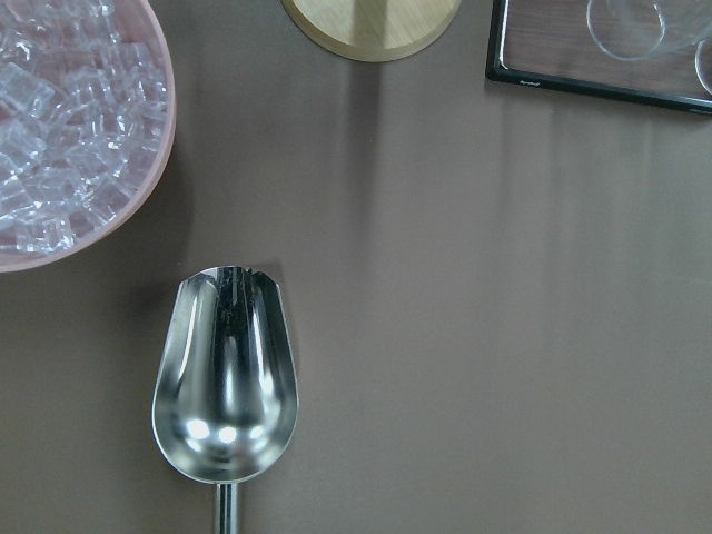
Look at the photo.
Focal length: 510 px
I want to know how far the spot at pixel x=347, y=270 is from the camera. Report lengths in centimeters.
Approximately 39.5 centimeters
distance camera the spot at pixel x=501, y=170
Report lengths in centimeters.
Approximately 40.6 centimeters
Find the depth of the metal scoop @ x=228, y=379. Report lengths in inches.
Approximately 14.0 inches
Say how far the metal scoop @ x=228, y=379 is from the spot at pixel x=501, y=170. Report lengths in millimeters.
Approximately 260 millimeters
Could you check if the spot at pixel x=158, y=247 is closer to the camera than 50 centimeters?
Yes
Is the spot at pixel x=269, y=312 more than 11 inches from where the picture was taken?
Yes
